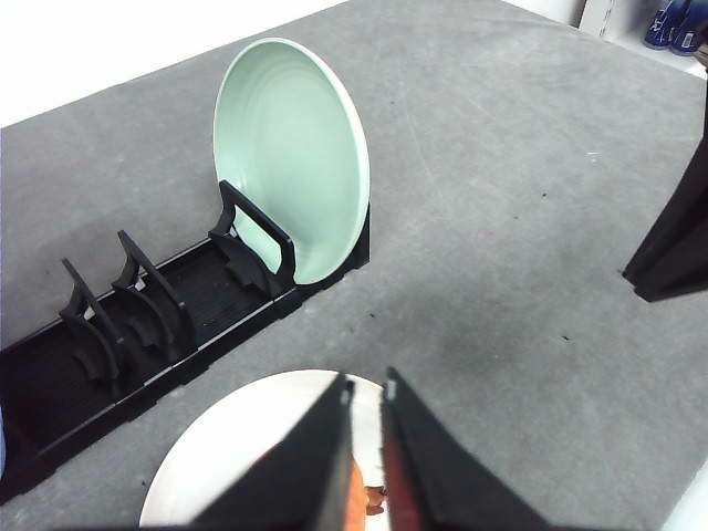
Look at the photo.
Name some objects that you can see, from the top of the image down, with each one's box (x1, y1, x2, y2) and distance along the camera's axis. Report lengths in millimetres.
- light green plate: [214, 39, 369, 284]; 439 mm
- black dish rack: [0, 181, 369, 503]; 389 mm
- white plate: [139, 369, 389, 531]; 363 mm

